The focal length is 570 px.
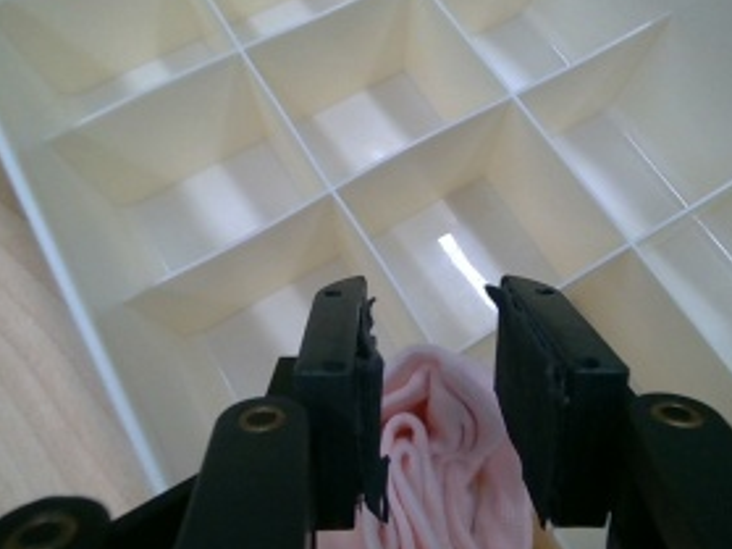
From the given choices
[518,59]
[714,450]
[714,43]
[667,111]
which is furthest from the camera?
[518,59]

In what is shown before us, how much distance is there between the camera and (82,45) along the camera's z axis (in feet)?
0.710

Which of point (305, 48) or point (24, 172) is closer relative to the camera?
point (24, 172)

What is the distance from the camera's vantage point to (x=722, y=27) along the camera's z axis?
0.558ft

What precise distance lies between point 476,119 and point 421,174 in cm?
2.5

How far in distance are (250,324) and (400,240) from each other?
0.199ft

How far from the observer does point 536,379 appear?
0.255ft

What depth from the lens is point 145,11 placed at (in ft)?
0.716

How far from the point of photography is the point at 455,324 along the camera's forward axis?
0.646ft

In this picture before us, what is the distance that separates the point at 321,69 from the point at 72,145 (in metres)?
0.086

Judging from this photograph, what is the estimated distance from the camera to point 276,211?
0.699 ft

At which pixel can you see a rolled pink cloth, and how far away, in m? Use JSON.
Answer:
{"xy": [447, 495], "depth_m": 0.134}

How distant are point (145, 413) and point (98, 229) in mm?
75

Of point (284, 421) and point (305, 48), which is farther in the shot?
point (305, 48)

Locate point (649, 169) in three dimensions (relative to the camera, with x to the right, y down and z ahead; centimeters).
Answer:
(10.8, -4.0, 21.4)

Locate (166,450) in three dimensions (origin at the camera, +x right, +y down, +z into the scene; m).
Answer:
(-0.042, 0.038, 0.122)

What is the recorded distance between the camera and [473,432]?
12.9cm

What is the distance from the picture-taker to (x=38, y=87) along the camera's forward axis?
20.7cm
